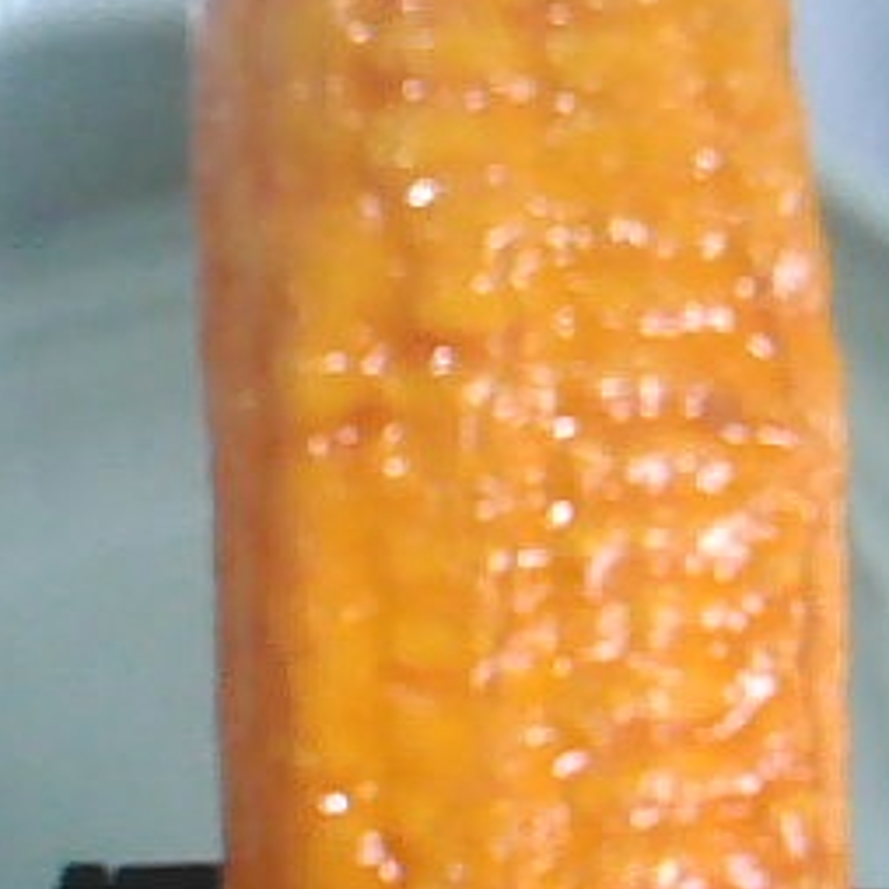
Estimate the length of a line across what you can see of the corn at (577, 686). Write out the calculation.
Actual span ≈ 3.2 cm
Edges: (223, 702), (845, 675)
Span in pixels = √((845 − 223)² + (702 − 675)²) = 623 px
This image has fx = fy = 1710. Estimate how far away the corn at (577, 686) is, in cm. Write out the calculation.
Depth = focal length × actual span ÷ span in pixels = 1710 × 3.2 ÷ 623 = 8.8 cm
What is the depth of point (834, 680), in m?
0.089
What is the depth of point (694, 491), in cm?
8.4
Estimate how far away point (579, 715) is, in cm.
8.1
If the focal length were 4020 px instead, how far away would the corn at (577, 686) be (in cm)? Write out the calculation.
Depth = focal length × actual span ÷ span in pixels = 4020 × 3.2 ÷ 623 = 20.6 cm
